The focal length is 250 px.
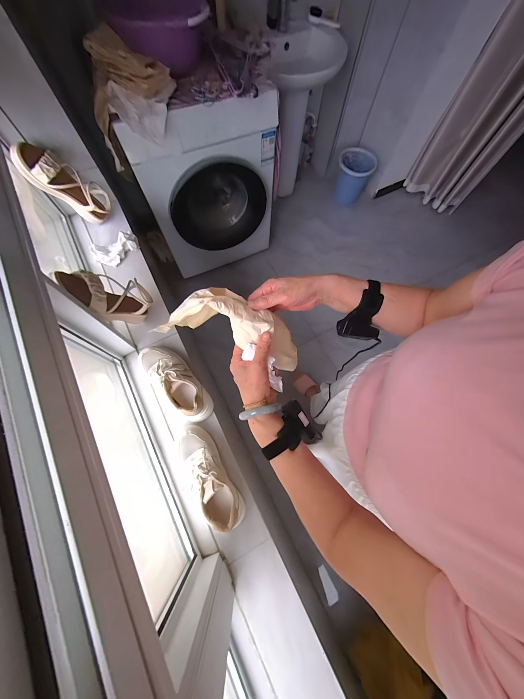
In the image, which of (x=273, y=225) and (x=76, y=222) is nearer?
(x=76, y=222)

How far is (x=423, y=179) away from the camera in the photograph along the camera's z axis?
1.893 metres

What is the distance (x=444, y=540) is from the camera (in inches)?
7.36

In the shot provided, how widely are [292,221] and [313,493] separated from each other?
1.817 metres

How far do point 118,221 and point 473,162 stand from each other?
240.0 centimetres

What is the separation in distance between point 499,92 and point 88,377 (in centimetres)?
282.2

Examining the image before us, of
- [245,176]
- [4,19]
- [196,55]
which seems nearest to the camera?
[4,19]

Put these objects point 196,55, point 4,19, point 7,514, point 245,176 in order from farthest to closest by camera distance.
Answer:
point 245,176, point 196,55, point 4,19, point 7,514

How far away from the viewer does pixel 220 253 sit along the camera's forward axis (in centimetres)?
156.7

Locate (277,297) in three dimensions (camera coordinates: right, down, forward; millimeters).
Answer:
(26, -84, 397)

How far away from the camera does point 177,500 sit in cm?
62.0

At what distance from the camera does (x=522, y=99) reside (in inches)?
58.49

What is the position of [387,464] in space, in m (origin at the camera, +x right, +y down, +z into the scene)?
(0.127, 0.114, 0.244)

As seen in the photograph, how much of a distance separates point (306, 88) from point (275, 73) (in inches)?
8.59

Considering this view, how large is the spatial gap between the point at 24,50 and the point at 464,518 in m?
1.131

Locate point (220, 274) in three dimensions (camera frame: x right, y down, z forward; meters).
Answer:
(-0.277, -0.513, 1.696)

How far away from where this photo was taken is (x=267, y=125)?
0.958 meters

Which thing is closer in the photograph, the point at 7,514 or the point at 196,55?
the point at 7,514

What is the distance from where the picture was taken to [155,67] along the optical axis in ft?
2.538

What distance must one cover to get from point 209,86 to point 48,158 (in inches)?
22.65

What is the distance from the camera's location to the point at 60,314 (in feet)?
1.631

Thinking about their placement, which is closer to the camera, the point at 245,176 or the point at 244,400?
the point at 244,400

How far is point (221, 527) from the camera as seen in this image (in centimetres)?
53.6
